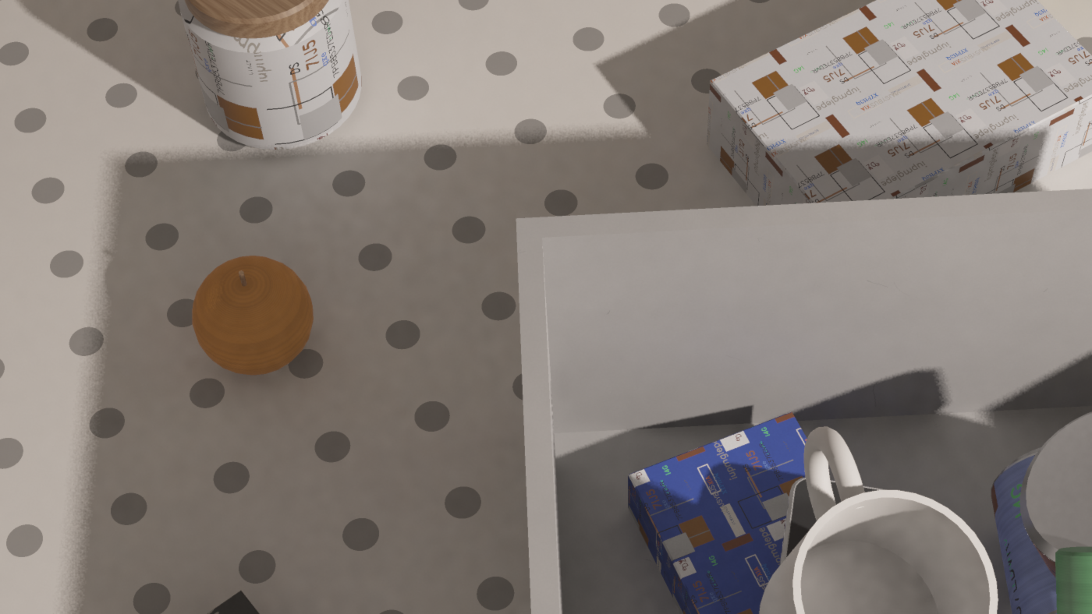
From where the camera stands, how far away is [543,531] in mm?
808

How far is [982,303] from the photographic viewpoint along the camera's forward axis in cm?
94.2

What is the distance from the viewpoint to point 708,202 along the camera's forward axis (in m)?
1.104

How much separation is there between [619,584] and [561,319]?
0.442 ft

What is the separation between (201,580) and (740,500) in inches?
10.24

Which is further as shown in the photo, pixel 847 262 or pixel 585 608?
pixel 585 608

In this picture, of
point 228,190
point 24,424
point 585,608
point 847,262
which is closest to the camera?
point 847,262

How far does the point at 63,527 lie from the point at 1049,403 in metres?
0.487

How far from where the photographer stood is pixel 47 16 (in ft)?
3.916

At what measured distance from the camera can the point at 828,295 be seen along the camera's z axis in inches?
36.70

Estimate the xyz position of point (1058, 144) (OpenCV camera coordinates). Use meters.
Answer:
(0.269, -0.085, 1.086)

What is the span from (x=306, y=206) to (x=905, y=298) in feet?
1.127

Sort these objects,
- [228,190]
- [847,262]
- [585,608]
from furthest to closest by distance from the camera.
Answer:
[228,190]
[585,608]
[847,262]

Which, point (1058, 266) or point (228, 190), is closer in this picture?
point (1058, 266)

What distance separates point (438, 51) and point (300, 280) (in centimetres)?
19.6

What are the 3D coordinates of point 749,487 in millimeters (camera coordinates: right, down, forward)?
(95, 84, 965)

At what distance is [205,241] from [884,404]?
36.7cm

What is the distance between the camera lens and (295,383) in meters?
1.050

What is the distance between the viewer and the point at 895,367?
0.986 m

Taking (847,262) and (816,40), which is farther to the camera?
(816,40)

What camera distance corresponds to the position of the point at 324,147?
1.133 metres

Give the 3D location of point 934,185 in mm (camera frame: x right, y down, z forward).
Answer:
(197, -61, 1046)

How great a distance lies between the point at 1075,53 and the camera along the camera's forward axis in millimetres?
1080
